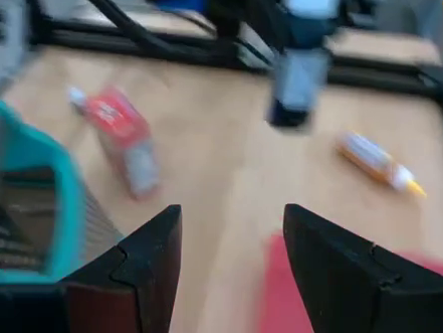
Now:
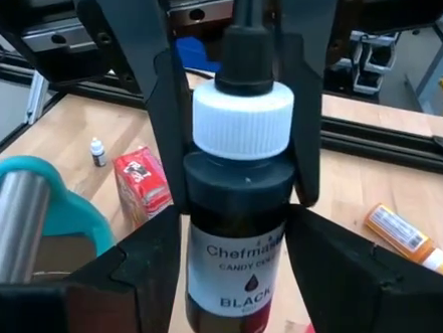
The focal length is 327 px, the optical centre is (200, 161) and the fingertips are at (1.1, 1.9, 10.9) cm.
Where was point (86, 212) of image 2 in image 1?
[45, 144]
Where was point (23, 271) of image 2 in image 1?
out of view
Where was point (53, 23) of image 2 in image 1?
out of view
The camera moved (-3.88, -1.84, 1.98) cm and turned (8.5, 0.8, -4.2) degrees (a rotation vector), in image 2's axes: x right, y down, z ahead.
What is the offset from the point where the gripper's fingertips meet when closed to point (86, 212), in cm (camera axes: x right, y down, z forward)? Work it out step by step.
Same point in image 1: (45, 144)
Lens distortion: small
Without the rotation = (45, 144) rotated by (-8.5, -0.8, 4.2) degrees = (39, 181)
Disparity in x = 39 - 86 = -47 px
Pixels from centre = 39 - 200 = -161 px
Depth = (focal length * move right - pixels from centre * move ahead) / disparity = (327 * (-3.88) - (-161) * 1.98) / (-47) = (-1268.76 - (-318.78)) / (-47) = -949.98 / (-47) = 20.2 cm
Right of the camera = (x - centre x) * depth / focal length = (86 - 200) * 20.2 / 327 = -7.0 cm
Down from the camera = (y - centre y) * depth / focal length = (212 - 161) * 20.2 / 327 = 3.2 cm
Offset = (right, down, depth) - fingertips = (-7.0, 3.2, 20.2) - (1.1, 1.9, 10.9) = (-8.1, 1.3, 9.3) cm
Is that point where the fingertips would close? no
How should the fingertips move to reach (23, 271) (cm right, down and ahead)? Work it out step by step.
Same point in image 1: out of view, so can't triangulate
Estimated depth ~ 13.6 cm
Right of the camera = (x - centre x) * depth / focal length = (23 - 200) * 13.6 / 327 = -7.4 cm
Down from the camera = (y - centre y) * depth / focal length = (271 - 161) * 13.6 / 327 = 4.6 cm
Offset = (right, down, depth) - fingertips = (-7.4, 4.6, 13.6) - (1.1, 1.9, 10.9) = (-8.5, 2.7, 2.7) cm
Is that point where the fingertips would close? no
